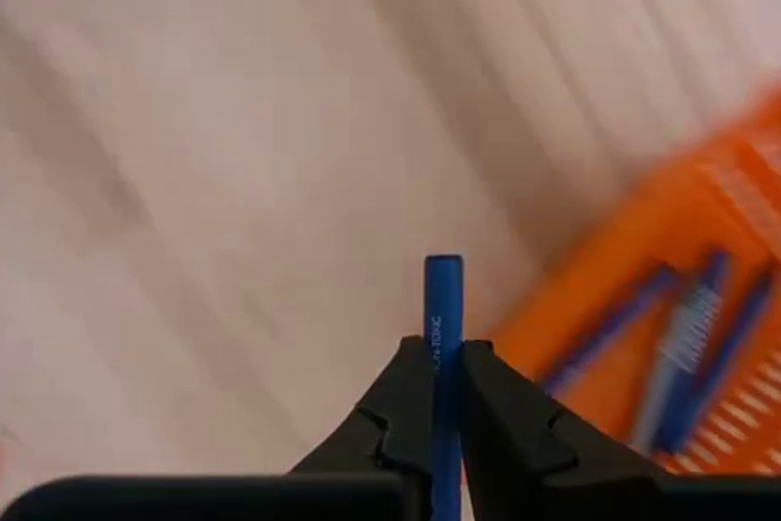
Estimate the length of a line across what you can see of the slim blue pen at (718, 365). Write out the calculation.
Actual span ≈ 8.1 cm
Opposite edges: (664, 448), (775, 281)
Span in the image = √((775 − 664)² + (448 − 281)²) = 201 px
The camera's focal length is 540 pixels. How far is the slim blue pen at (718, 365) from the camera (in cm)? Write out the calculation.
Distance from the camera = focal length × actual span / span in the image = 540 × 8.1 / 201 = 21.8 cm
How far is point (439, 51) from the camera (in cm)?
19.7
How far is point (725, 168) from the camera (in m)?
0.196
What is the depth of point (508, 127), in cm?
20.2
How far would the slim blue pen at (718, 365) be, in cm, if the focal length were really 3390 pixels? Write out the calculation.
Distance from the camera = focal length × actual span / span in the image = 3390 × 8.1 / 201 = 136.6 cm
